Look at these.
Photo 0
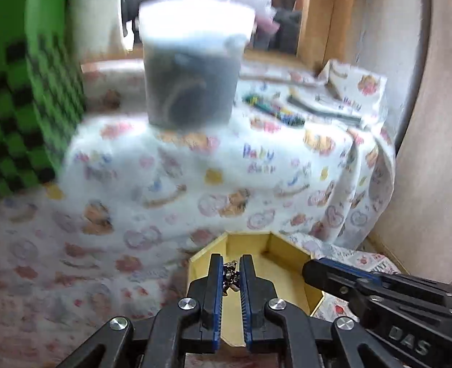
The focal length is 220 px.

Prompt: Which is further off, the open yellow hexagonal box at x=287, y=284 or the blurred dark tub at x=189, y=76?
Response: The open yellow hexagonal box

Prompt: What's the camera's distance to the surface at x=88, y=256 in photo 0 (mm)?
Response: About 182 millimetres

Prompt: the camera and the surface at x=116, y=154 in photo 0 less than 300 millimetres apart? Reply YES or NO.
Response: YES

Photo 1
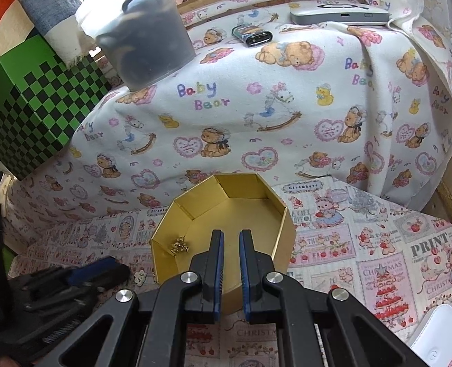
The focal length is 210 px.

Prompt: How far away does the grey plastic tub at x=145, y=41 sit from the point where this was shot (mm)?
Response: About 137 millimetres

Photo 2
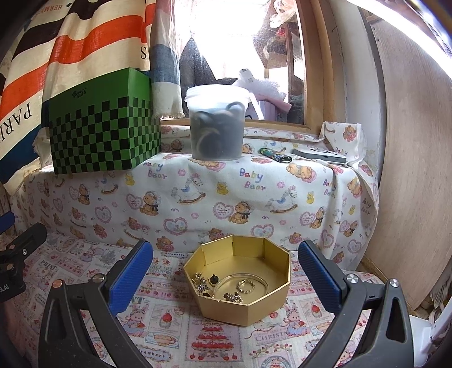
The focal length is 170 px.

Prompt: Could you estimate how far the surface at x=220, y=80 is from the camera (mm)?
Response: About 448 millimetres

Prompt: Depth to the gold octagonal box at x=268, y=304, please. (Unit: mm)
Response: About 140 millimetres

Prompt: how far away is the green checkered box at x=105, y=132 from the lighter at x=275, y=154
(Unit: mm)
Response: About 243 millimetres

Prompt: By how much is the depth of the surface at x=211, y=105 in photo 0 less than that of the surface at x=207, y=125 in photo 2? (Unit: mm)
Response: 48 millimetres

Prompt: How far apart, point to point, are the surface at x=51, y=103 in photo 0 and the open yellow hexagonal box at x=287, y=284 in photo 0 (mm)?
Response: About 263 millimetres

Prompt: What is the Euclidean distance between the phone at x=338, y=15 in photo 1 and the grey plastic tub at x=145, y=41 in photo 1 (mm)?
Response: About 167 millimetres

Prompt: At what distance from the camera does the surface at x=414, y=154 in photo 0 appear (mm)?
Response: About 237 millimetres

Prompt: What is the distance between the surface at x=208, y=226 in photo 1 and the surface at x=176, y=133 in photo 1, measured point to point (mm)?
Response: About 101 millimetres

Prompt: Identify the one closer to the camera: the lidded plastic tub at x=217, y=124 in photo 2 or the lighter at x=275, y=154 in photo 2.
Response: The lidded plastic tub

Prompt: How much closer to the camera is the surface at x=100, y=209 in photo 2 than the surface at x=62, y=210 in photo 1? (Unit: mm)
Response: 74 millimetres

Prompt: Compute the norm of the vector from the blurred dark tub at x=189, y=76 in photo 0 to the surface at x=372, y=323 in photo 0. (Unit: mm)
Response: About 187 millimetres

